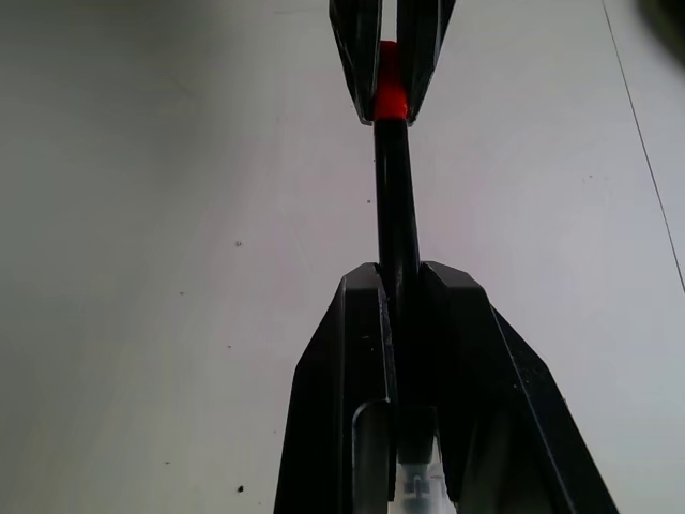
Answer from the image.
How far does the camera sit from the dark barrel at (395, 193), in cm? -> approx. 10 centimetres
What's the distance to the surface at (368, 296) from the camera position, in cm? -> approx. 7 centimetres
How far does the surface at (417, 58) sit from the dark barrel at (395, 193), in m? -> approx. 0.04 metres
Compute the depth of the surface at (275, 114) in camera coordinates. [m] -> approx. 0.24 metres
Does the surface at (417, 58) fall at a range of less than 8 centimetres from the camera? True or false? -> false
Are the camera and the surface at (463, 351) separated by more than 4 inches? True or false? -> false
